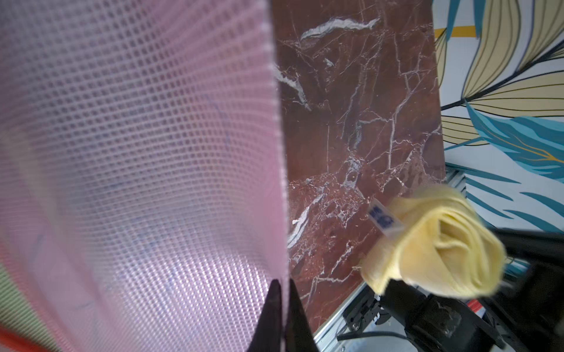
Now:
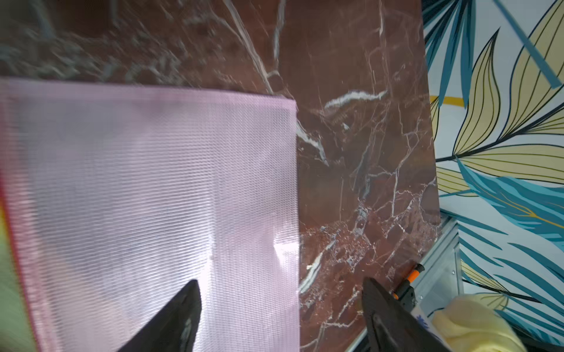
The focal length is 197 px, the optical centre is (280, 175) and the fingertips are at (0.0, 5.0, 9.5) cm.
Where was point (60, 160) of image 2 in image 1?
out of view
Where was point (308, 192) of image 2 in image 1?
[287, 140]
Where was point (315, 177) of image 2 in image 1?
[294, 123]
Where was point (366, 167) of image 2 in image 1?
[356, 113]
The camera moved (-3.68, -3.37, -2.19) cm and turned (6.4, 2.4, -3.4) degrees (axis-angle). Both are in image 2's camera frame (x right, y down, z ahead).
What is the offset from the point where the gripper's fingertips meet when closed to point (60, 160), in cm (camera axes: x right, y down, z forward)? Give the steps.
Match in image 1: out of view, so can't triangulate
Depth by eye ≈ 14.6 cm
Right of the camera = (x − centre x) × depth / focal length = (60 − 280) × 14.6 / 197 = -16.3 cm
Down from the camera = (y − centre y) × depth / focal length = (160 − 175) × 14.6 / 197 = -1.1 cm
Offset = (right, down, depth) − fingertips = (-16.3, -1.1, 14.6) − (0.0, 5.0, 9.5) = (-16.3, -6.1, 5.1) cm
Between the fingers? no
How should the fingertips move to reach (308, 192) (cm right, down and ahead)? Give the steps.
Match in image 1: (287, 140)
Lens distortion: small, but non-square pixels can throw off triangulation
Depth by eye ≈ 26.2 cm
Right of the camera = (x − centre x) × depth / focal length = (308 − 280) × 26.2 / 197 = 3.7 cm
Down from the camera = (y − centre y) × depth / focal length = (192 − 175) × 26.2 / 197 = 2.3 cm
Offset = (right, down, depth) − fingertips = (3.7, 2.3, 26.2) − (0.0, 5.0, 9.5) = (3.7, -2.7, 16.7) cm
Between the fingers? no
